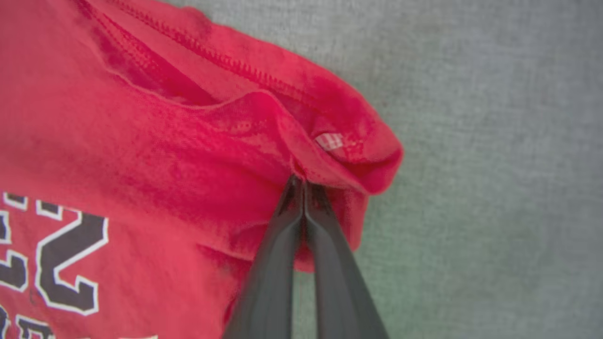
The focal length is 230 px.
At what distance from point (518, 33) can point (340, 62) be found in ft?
0.248

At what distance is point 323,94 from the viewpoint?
92 mm

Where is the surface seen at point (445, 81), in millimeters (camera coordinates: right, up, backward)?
(60, 35, -93)

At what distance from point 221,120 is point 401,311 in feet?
0.403

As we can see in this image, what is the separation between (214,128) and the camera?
10.0cm

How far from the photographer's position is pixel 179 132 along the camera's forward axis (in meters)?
0.102

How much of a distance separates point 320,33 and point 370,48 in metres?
0.021

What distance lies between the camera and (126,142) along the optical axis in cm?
10.2

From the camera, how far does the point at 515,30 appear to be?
9.0 centimetres

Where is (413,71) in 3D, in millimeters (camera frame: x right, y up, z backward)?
(46, 39, -93)

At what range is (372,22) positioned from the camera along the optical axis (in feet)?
0.299

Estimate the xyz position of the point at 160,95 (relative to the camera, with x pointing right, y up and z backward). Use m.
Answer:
(-0.061, 0.031, -0.100)

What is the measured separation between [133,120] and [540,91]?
0.178 meters

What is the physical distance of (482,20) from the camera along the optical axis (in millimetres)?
90

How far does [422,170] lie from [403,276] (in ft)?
0.166

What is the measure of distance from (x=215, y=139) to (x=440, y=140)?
0.097 meters

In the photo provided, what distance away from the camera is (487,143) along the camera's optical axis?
3.78 inches

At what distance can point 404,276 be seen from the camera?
0.106 meters
